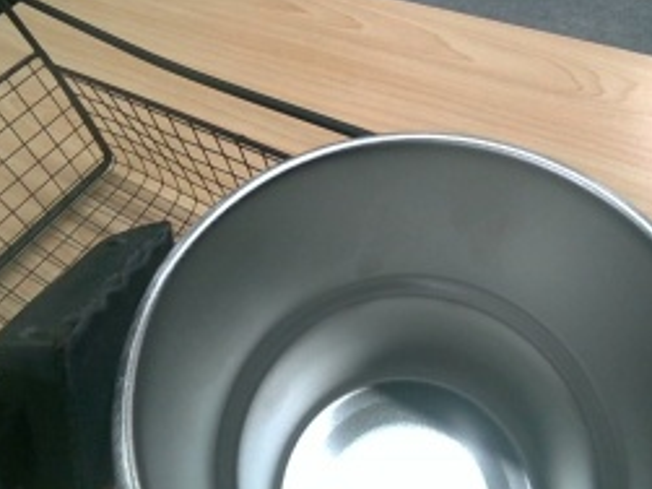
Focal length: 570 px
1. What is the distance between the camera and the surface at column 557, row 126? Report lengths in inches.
12.4in
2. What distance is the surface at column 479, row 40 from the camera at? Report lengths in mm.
373mm
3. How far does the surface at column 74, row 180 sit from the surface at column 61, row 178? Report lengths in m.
0.009m
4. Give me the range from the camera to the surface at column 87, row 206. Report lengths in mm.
324mm
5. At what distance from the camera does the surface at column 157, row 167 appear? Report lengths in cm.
33.4cm
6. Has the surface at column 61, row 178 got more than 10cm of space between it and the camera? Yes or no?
Yes
